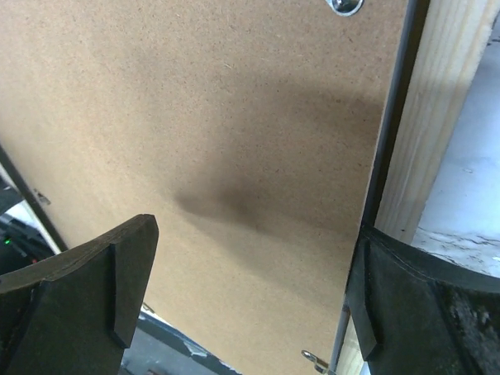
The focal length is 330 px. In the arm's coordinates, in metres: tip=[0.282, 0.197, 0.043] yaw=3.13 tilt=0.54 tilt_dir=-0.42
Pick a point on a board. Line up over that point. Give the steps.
Board: pixel (197, 102)
Going straight down, the gripper lands at: (247, 217)
Error right in the image ≈ -0.023 m
Error up in the image ≈ 0.053 m
Image right, in the arm's axes = (cos(yaw), sin(yaw)) = (cos(3.13), sin(3.13)) = (-1.000, 0.012)
Image up, in the arm's axes = (-sin(yaw), cos(yaw)) = (-0.012, -1.000)
Move = error right · image right + error up · image up = -0.023 · (-1.000, 0.012) + 0.053 · (-0.012, -1.000) = (0.022, -0.053) m
New position = tip + move = (0.282, 0.197) + (0.022, -0.053) = (0.304, 0.144) m
Distance to move = √(0.022² + (-0.053)²) = 0.057 m
Lined up to begin with (within 0.02 m)? 0.057 ≥ 0.02, so no
